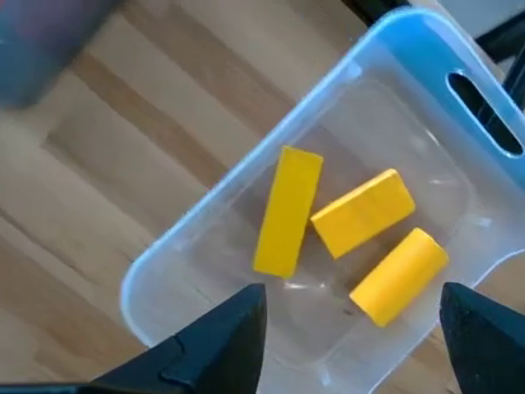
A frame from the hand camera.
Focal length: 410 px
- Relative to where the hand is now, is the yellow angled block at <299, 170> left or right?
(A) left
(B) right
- A
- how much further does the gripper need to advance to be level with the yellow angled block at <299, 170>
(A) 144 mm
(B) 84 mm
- A
